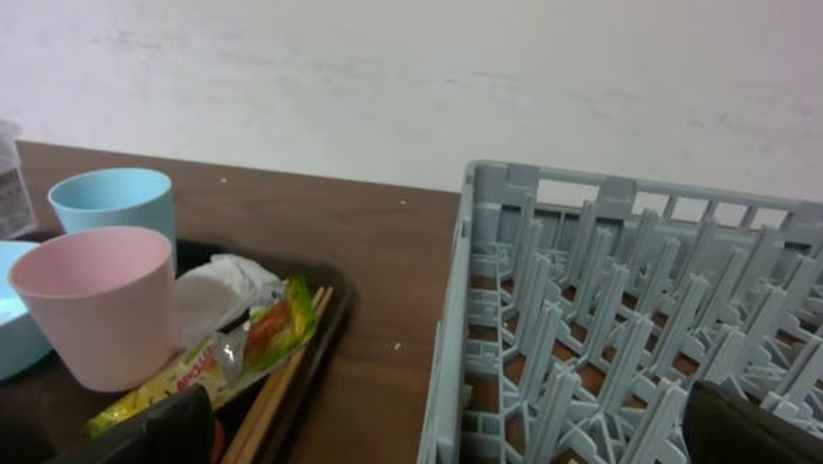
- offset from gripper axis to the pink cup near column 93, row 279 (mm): left 228, down 64
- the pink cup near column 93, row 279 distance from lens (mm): 289
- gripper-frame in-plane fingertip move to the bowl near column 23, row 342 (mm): left 260, down 93
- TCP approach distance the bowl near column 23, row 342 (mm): 156
